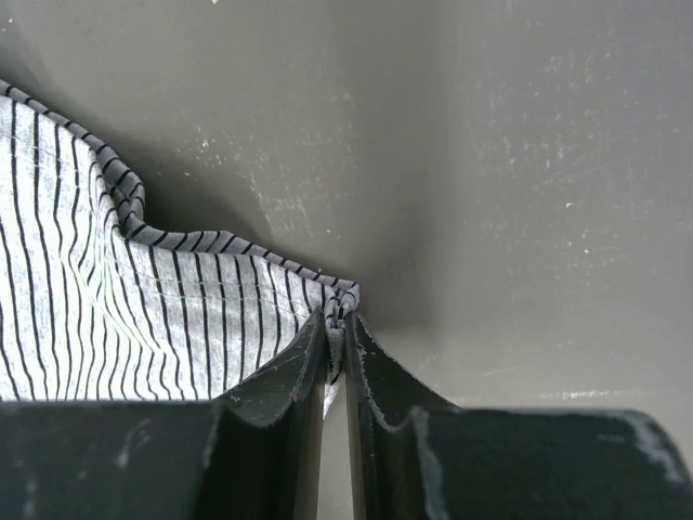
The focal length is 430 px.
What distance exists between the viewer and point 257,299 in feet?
0.481

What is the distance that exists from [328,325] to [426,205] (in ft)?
0.169

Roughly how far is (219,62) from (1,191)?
0.092 meters

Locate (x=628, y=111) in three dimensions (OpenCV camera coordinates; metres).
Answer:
(0.069, -0.038, 0.103)

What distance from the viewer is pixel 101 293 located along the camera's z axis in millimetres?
155

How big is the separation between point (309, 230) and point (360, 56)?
53mm

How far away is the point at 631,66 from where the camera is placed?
9.9 centimetres

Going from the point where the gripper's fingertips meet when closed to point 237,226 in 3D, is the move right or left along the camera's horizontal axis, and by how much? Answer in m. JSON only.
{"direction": "left", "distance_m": 0.033}

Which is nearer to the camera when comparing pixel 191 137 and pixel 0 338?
pixel 191 137

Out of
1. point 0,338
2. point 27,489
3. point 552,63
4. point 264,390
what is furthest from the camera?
point 0,338

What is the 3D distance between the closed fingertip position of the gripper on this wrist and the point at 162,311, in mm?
61

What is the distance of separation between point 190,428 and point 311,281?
4.30 inches

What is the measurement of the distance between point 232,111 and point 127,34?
0.119 ft

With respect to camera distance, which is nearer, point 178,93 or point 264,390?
point 264,390

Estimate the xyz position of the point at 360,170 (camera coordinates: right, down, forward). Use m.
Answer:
(0.004, -0.027, 0.124)

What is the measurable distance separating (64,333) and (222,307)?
0.077 meters

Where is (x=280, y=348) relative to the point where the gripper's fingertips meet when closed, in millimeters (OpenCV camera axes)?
(-20, 10, 4)

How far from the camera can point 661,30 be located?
9.5 cm

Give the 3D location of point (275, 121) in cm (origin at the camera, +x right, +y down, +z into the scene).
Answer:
(-2.1, -4.1, 12.3)

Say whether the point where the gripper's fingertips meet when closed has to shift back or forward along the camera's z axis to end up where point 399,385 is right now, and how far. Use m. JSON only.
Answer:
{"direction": "back", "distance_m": 0.064}

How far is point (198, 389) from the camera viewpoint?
0.164 metres

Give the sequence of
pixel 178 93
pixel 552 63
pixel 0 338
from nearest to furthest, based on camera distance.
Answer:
pixel 552 63, pixel 178 93, pixel 0 338

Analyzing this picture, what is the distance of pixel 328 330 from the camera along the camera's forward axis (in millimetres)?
142

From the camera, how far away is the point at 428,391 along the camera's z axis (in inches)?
3.25

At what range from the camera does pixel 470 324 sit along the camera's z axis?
141 mm

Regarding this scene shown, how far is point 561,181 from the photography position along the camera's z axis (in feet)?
0.374
